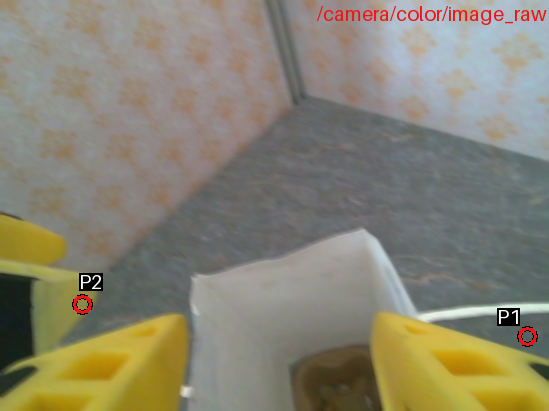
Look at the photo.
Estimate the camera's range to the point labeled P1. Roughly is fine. ~37 cm.
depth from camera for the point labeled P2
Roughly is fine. ~16 cm.
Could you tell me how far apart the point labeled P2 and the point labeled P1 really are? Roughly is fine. ~44 cm.
